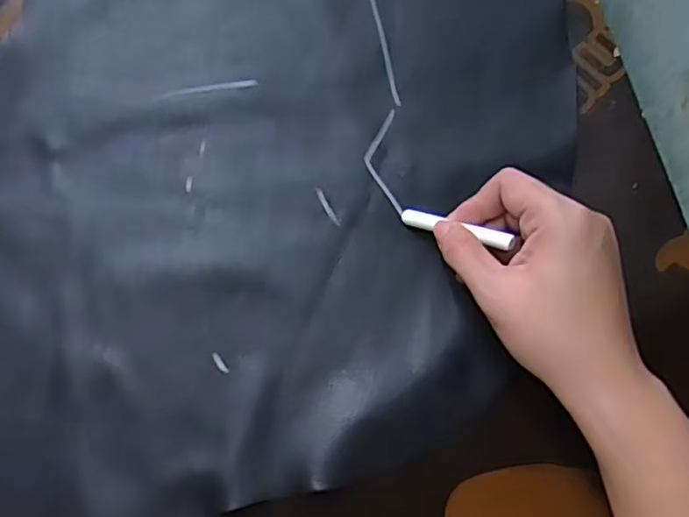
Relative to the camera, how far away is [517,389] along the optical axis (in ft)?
1.14

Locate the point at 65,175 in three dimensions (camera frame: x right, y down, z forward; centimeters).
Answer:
(-17.6, -5.2, 38.5)

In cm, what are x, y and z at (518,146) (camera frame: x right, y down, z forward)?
(10.9, -7.0, 38.3)

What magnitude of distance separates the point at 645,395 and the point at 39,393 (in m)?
0.32

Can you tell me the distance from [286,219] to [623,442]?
8.71 inches

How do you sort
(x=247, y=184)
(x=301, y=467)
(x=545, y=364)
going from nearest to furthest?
(x=545, y=364)
(x=301, y=467)
(x=247, y=184)

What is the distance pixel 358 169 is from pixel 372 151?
1.5cm

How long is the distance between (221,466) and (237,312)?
0.09 meters

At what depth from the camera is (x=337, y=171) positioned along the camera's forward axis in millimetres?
385

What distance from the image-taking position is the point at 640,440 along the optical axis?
0.28 meters

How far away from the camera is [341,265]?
0.37m

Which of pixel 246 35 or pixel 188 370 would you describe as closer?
pixel 188 370

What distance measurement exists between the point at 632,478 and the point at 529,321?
3.28 inches

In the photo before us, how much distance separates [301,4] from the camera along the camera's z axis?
414 mm

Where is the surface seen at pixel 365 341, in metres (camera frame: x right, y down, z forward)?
(0.012, 0.049, 0.362)

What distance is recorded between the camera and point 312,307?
36.8 centimetres

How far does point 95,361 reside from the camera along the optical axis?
0.35 metres

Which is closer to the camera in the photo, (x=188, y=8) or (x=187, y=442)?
(x=187, y=442)

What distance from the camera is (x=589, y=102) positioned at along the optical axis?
400 mm

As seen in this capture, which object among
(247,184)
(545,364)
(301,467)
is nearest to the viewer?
(545,364)

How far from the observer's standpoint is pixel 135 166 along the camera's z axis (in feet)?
1.27

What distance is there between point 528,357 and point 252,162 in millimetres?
204

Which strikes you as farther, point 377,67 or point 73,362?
point 377,67
